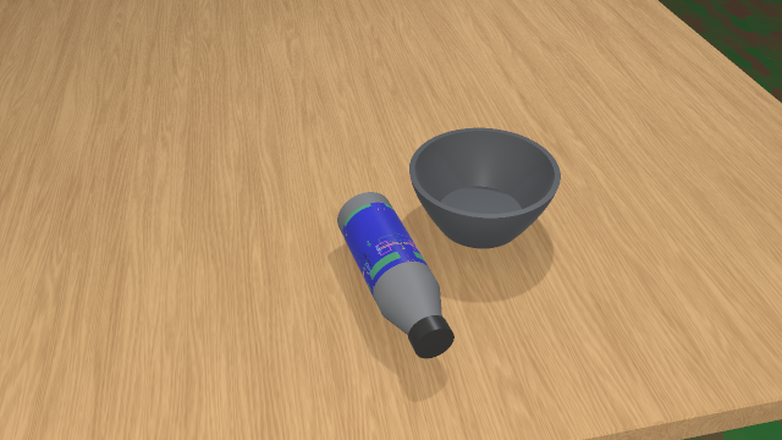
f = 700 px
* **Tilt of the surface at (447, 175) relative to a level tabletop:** 63 degrees
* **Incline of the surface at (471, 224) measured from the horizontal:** 72 degrees
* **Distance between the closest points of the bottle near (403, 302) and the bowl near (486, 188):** 2.2 cm
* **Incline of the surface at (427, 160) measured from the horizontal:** 72 degrees
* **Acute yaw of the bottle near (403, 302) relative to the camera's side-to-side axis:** 69 degrees
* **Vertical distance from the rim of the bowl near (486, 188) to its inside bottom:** 4.8 cm
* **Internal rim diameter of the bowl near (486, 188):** 11.7 cm
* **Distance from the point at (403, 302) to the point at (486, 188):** 18.9 cm
